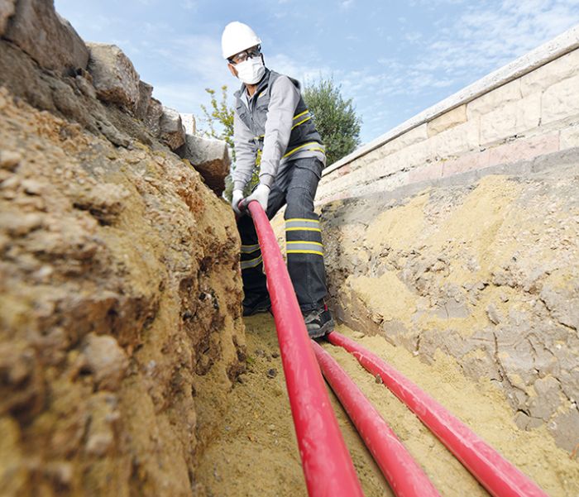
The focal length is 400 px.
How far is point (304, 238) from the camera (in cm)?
252.3
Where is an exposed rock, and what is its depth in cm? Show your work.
Position in the image: (113, 75)
Edges: (95, 43), (134, 111)
Apparent size = √((134 − 95)² + (111 − 43)²) = 78 px
Physical size ≈ 30.0 cm
Depth = focal length × physical size ÷ apparent size = 400 × 30.0 ÷ 78 = 153.8 cm
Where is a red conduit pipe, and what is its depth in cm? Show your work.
Position in the image: (305, 381)
Edges: (256, 203), (335, 495)
Apparent size = √((335 − 256)² + (495 − 203)²) = 302 px
Physical size ≈ 86.5 cm
Depth = focal length × physical size ÷ apparent size = 400 × 86.5 ÷ 302 = 114.6 cm
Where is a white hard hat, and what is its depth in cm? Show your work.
Position in the image: (237, 39)
Edges: (221, 47), (253, 31)
Apparent size = √((253 − 221)² + (47 − 31)²) = 36 px
Physical size ≈ 24.6 cm
Depth = focal length × physical size ÷ apparent size = 400 × 24.6 ÷ 36 = 273.3 cm
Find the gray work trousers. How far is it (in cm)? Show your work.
Position in the image: (297, 236)
Edges: (299, 159), (300, 308)
Apparent size = √((300 − 299)² + (308 − 159)²) = 149 px
Physical size ≈ 96.7 cm
Depth = focal length × physical size ÷ apparent size = 400 × 96.7 ÷ 149 = 259.6 cm
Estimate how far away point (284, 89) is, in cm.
262.4
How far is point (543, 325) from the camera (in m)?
1.61
